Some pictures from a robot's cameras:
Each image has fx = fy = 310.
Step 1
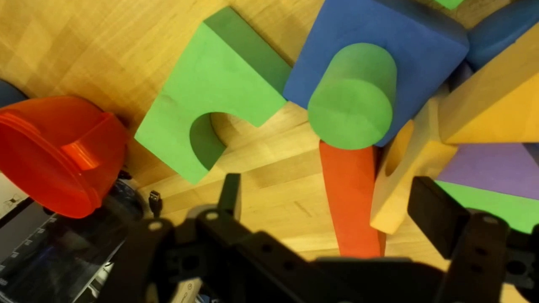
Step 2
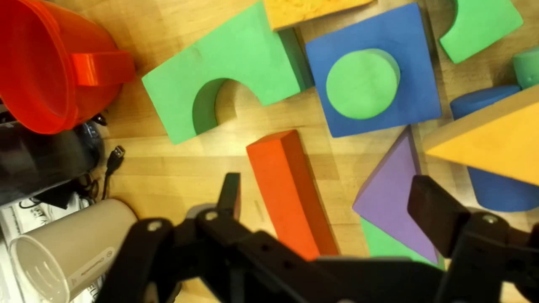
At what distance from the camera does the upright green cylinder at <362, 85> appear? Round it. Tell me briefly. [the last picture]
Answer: The distance from the camera to the upright green cylinder at <362, 85> is 17 centimetres.
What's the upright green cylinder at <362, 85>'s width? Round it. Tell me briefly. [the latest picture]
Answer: The upright green cylinder at <362, 85> measures 4 centimetres across.
